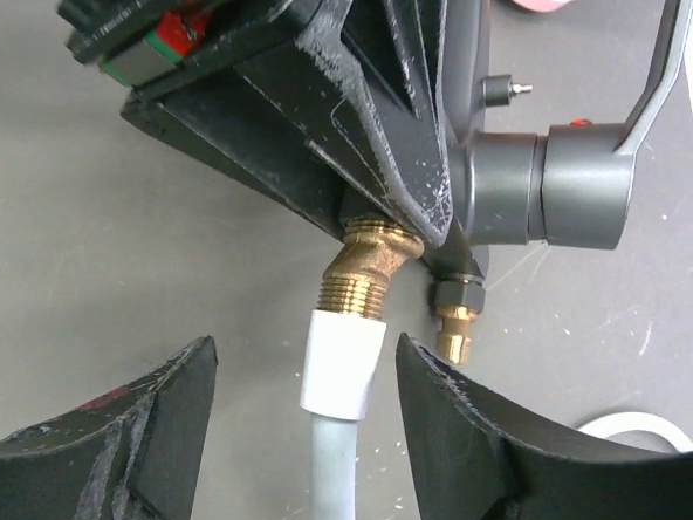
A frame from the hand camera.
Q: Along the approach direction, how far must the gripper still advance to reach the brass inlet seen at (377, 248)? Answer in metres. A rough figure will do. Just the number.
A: 0.01
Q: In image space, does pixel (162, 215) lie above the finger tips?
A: yes
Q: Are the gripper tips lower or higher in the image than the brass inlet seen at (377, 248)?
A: lower
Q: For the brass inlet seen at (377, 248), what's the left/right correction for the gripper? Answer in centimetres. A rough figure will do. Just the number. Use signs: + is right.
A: 2
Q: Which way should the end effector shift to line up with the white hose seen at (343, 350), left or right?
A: right
